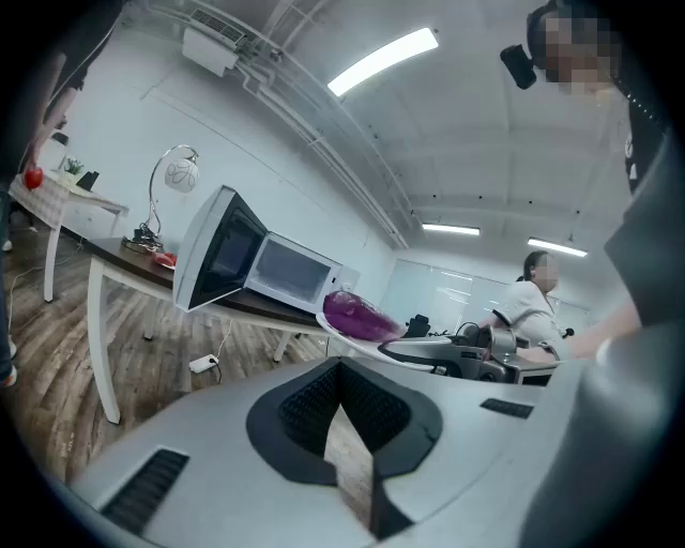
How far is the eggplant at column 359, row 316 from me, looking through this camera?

0.18 m

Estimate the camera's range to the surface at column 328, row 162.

2.45 m

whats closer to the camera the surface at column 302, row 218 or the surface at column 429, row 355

The surface at column 429, row 355

